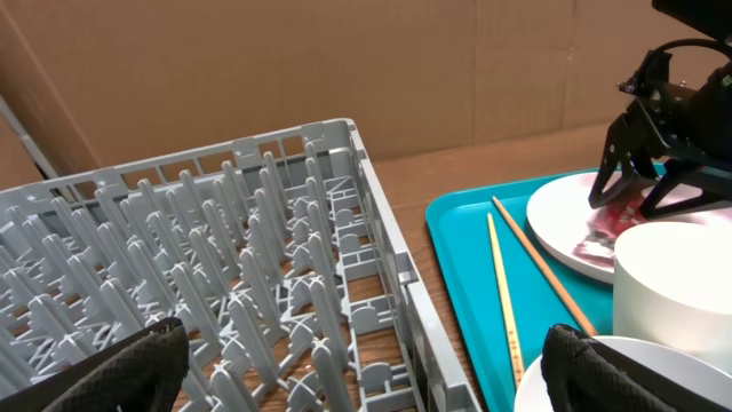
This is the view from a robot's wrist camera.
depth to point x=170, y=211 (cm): 47
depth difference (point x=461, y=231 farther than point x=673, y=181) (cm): 11
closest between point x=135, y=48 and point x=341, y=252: point x=341, y=252
